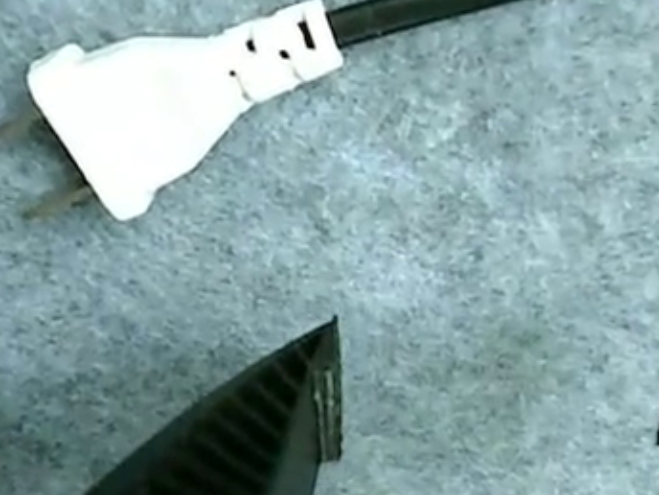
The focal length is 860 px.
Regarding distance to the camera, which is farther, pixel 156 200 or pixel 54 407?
pixel 54 407

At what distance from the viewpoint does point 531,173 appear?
126mm

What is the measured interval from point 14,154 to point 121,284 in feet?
0.09

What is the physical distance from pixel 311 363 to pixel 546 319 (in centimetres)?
4.3

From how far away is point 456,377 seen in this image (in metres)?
0.15

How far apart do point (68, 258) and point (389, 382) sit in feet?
0.19

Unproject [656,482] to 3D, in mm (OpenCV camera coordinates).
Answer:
(61, 44, 159)

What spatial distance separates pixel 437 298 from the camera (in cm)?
13.9

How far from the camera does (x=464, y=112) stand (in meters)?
0.12

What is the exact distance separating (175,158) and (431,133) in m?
0.04

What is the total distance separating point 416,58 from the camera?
118mm

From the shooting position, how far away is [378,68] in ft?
0.39

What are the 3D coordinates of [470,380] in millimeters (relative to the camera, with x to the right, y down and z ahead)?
(24, 23, 148)

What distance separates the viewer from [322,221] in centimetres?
13.4

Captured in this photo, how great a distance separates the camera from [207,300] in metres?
0.14

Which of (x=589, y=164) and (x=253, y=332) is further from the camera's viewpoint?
(x=253, y=332)

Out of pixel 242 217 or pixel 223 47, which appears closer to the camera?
pixel 223 47
